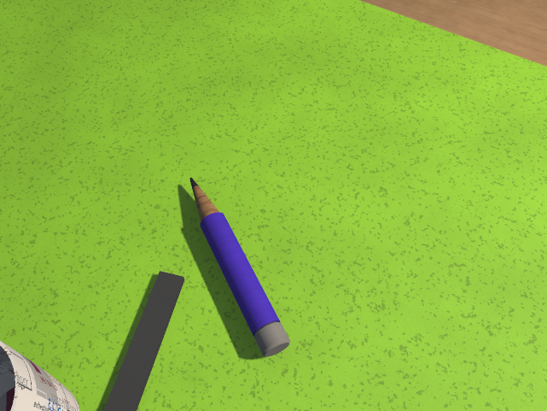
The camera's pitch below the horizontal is 56 deg.
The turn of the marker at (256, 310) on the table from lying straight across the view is 63 deg.
